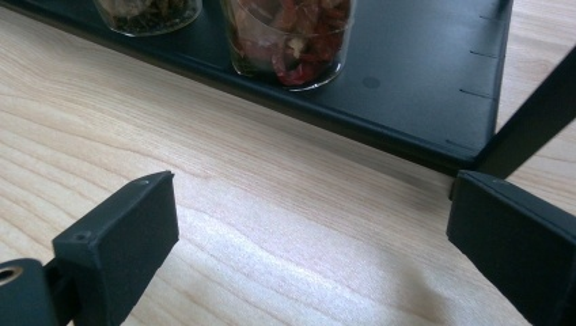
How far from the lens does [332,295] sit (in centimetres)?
10.4

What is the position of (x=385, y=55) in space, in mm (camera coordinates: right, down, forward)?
(57, -63, 171)

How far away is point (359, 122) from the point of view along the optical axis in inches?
5.21

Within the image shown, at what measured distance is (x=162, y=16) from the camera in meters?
0.178

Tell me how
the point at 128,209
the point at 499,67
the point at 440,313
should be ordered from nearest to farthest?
the point at 128,209, the point at 440,313, the point at 499,67

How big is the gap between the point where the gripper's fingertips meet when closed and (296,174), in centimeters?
2.3

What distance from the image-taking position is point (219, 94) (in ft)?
0.550

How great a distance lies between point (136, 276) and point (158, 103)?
0.116 m

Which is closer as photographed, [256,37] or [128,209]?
[128,209]

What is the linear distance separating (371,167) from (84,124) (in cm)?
14.6

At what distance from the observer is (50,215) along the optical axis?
0.121 meters

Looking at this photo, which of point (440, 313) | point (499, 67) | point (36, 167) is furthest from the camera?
point (499, 67)

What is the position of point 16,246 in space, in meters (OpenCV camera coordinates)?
(-0.104, 0.032, 0.113)

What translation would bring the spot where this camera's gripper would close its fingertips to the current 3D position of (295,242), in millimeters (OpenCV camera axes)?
(-6, 24, 3)

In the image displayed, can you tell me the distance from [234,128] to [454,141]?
0.341ft

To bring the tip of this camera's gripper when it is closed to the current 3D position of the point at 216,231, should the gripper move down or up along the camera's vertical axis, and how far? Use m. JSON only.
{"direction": "down", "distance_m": 0.021}

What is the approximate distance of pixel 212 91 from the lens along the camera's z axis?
0.553 feet

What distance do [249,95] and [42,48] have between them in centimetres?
14.7

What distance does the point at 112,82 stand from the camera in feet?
0.565

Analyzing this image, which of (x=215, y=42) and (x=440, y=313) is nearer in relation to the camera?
(x=440, y=313)

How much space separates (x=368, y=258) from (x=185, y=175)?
0.085m

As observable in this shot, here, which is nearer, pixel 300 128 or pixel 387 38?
pixel 300 128

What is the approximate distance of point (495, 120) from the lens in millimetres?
139

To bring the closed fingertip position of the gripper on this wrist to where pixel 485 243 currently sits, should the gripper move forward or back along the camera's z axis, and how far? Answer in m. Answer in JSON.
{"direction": "back", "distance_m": 0.035}

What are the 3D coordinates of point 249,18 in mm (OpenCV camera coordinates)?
(-17, -65, 132)

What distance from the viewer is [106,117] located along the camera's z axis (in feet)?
0.509
